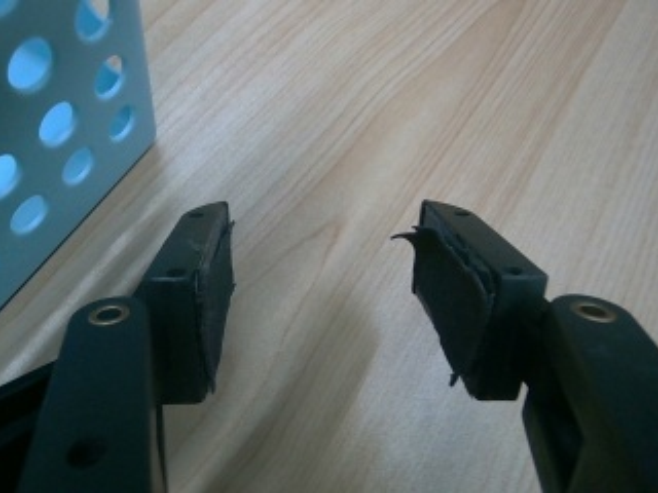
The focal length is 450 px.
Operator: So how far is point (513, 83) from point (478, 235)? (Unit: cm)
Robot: Roughly 10.7 cm in a straight line.
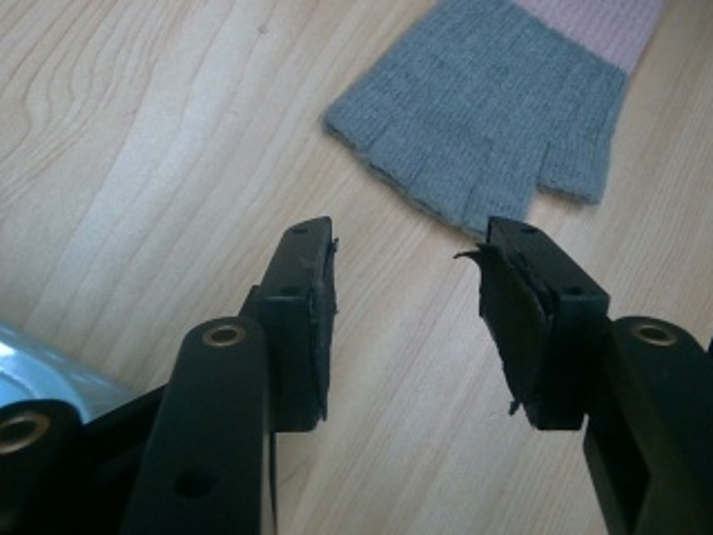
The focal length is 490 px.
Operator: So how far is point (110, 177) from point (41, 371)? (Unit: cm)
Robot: Roughly 11.3 cm in a straight line.
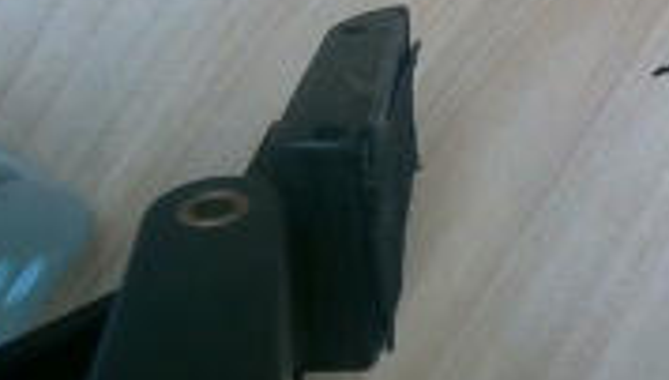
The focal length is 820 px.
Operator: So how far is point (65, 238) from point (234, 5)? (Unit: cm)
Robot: Roughly 5.6 cm in a straight line.
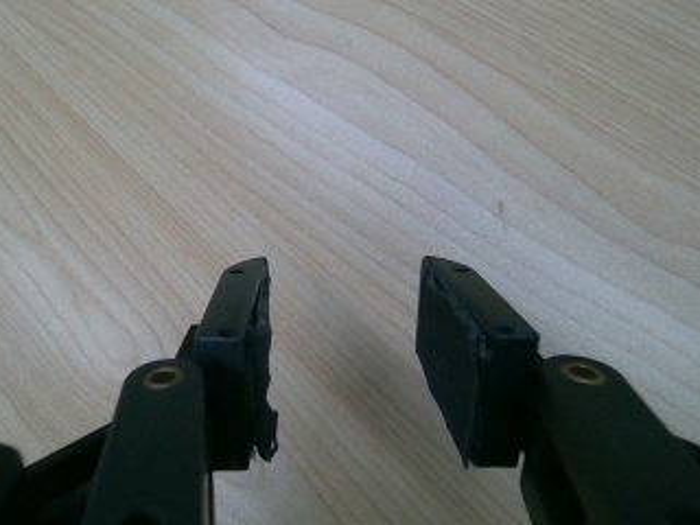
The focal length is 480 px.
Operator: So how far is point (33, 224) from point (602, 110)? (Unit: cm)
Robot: Roughly 18.4 cm in a straight line.
